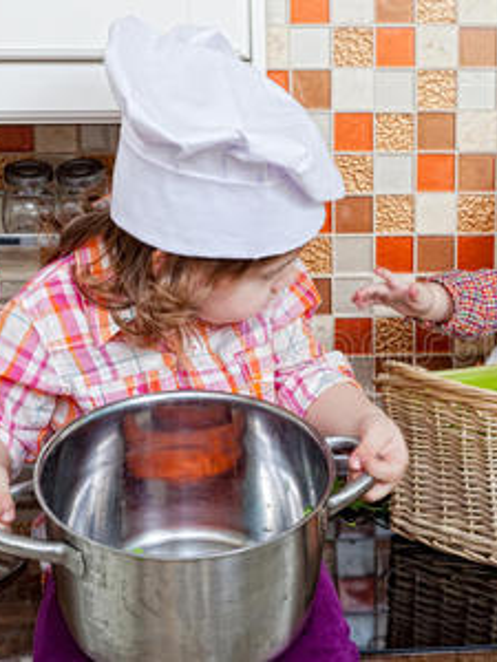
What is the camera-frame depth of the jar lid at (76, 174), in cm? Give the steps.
Edge pixels: (54, 171), (105, 171)
True span parallel to the image plane ≈ 6.5 cm
Apparent span = 105 - 54 = 51 px
Focal length ≈ 1130 px
Distance = focal length × true span / apparent span = 1130 × 6.5 / 51 = 144.0 cm
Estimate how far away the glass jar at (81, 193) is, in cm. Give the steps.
Edge pixels: (63, 161), (63, 225)
True span parallel to the image plane ≈ 8.2 cm
Apparent span = 225 - 161 = 64 px
Distance = focal length × true span / apparent span = 1130 × 8.2 / 64 = 144.8 cm
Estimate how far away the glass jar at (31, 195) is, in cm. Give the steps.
Edge pixels: (28, 158), (28, 232)
True span parallel to the image plane ≈ 9.5 cm
Apparent span = 232 - 158 = 74 px
Distance = focal length × true span / apparent span = 1130 × 9.5 / 74 = 145.1 cm
